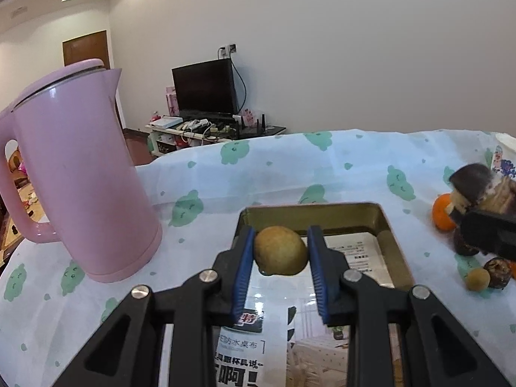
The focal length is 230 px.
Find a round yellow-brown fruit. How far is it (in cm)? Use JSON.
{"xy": [280, 251], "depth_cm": 10.2}
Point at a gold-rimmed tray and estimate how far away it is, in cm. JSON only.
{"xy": [382, 219], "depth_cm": 21.3}
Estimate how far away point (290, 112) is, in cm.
155.7
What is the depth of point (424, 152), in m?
0.345
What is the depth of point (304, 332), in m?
0.155
